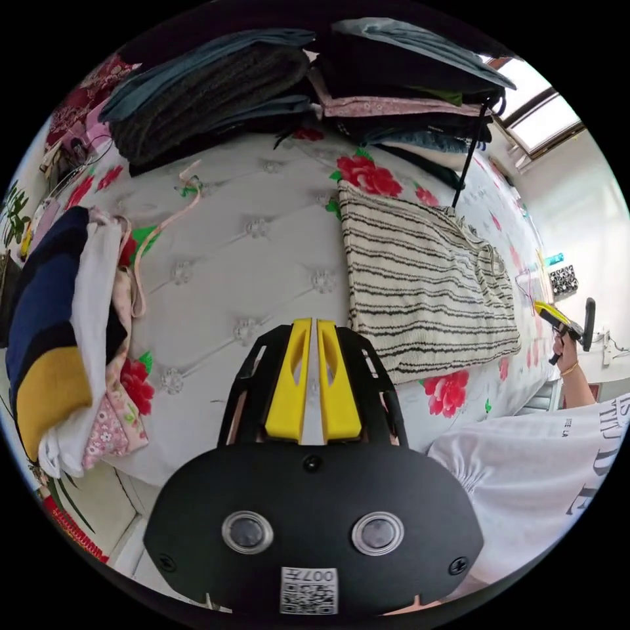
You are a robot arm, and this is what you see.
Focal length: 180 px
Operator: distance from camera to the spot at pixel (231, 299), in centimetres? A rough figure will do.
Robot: 20 centimetres.
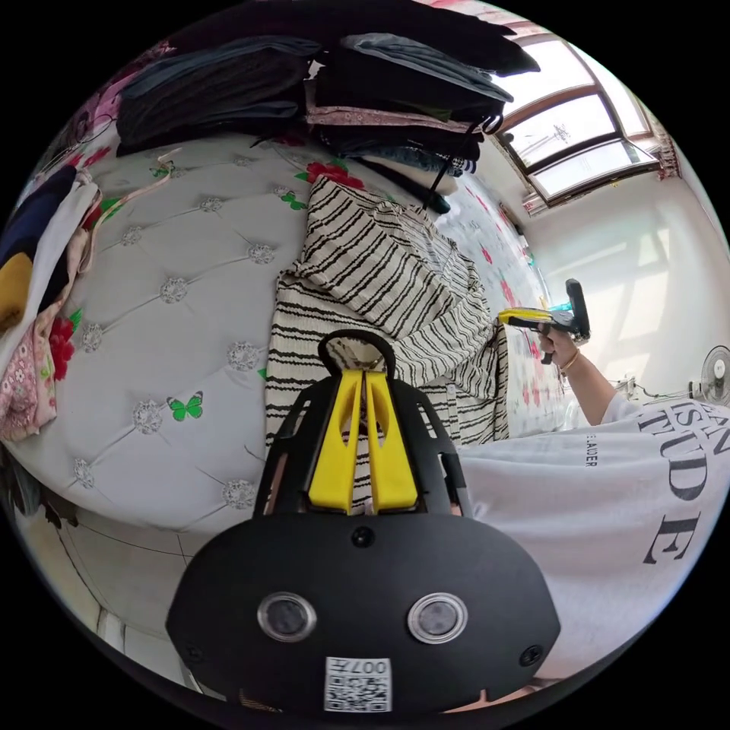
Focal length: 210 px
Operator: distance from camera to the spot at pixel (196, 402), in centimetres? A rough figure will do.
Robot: 16 centimetres.
